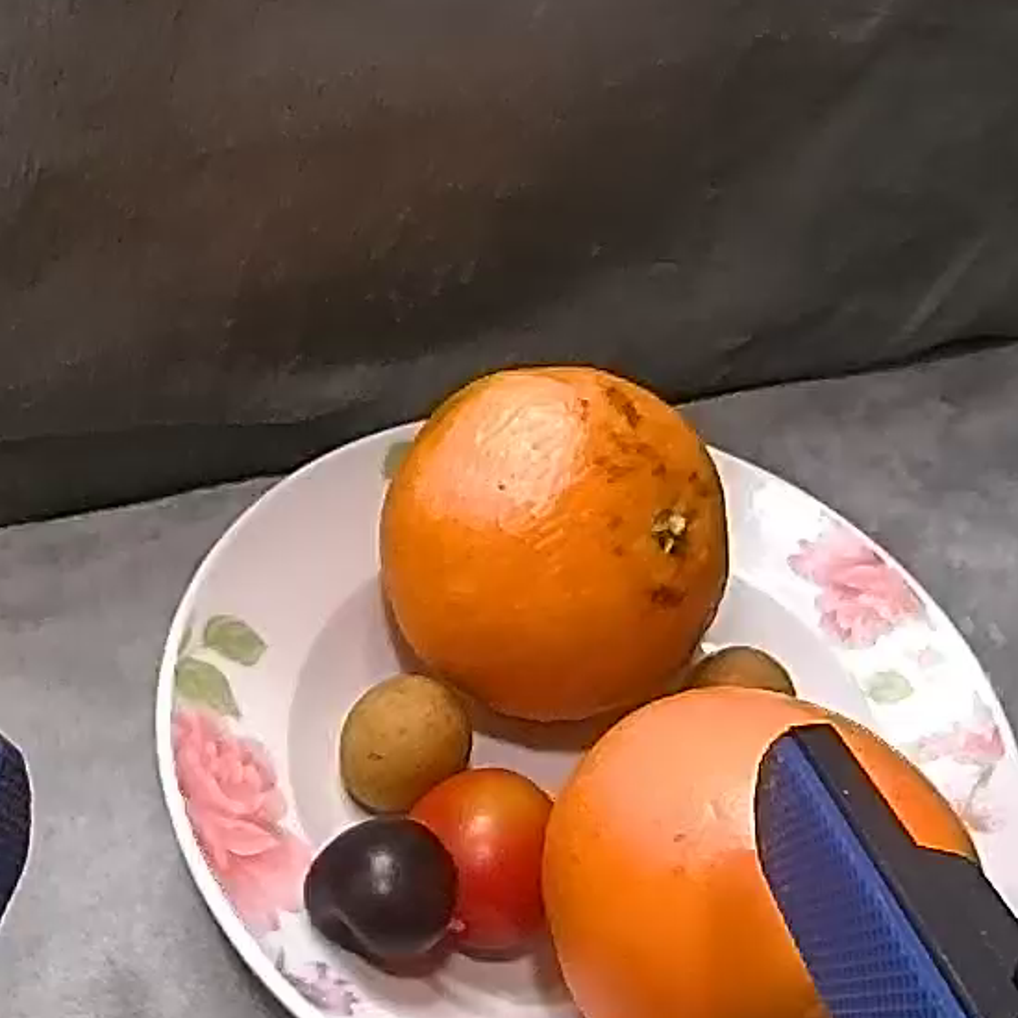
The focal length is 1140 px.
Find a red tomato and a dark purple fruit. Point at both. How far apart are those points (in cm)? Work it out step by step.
Red tomato: at (482, 813), depth ≈ 19.1 cm
Dark purple fruit: at (378, 889), depth ≈ 16.8 cm
Difference in the image plane ≈ 1.8 cm
Depth difference = 19.1 - 16.8 = 2.3 cm
Total distance = sqrt(difference in the image plane^2 + depth difference^2) = sqrt(1.8^2 + 2.3^2) = 2.9 cm
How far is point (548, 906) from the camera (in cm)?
16.7
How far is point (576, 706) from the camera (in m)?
0.220
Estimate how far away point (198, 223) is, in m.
0.227
